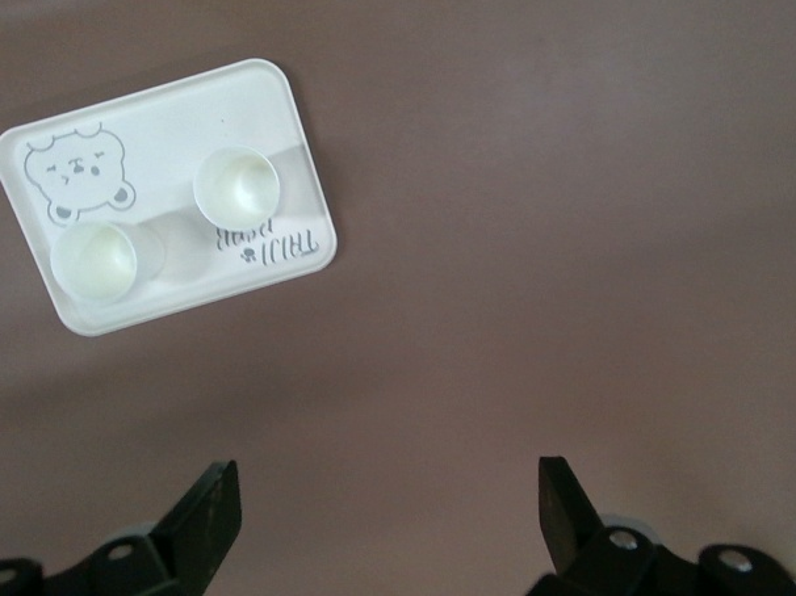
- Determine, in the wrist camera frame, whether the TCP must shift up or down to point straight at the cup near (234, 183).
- Judging by the wrist camera, the tool tip reaches alignment with the cup near (234, 183) by moving up.
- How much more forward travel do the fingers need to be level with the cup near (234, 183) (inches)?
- The axial distance from the jaws to the cup near (234, 183) is 14.7 in.
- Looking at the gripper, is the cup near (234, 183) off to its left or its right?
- To line up with the cup near (234, 183), the gripper must shift left.
